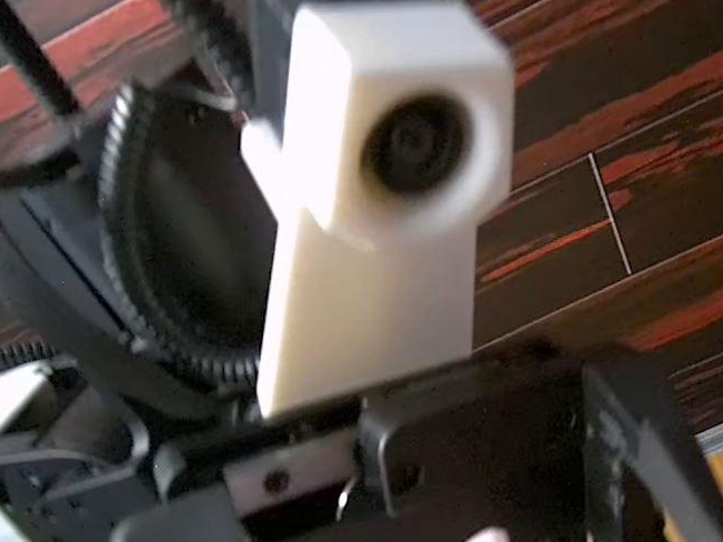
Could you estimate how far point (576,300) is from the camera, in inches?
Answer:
Estimated at 25.7 inches.
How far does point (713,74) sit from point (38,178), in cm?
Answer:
Just about 51.4 centimeters.
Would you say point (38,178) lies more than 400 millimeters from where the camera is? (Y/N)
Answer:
N
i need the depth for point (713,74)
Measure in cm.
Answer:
56.9 centimeters from the camera.
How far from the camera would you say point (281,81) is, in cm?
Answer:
About 14.1 centimeters.
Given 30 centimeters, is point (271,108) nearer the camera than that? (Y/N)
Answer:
Y
